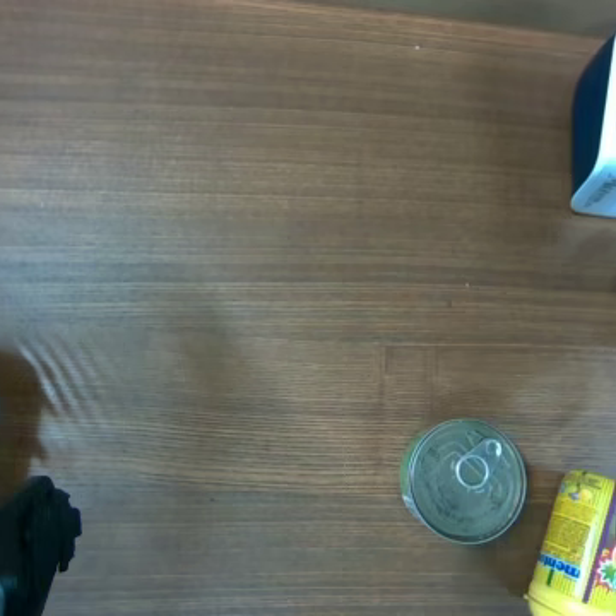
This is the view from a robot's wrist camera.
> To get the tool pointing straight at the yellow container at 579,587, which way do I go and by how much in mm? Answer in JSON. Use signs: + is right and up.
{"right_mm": 137, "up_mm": -211}
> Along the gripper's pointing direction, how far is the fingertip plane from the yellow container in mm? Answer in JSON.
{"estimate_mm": 144}
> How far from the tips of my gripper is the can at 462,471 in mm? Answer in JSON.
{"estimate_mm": 271}
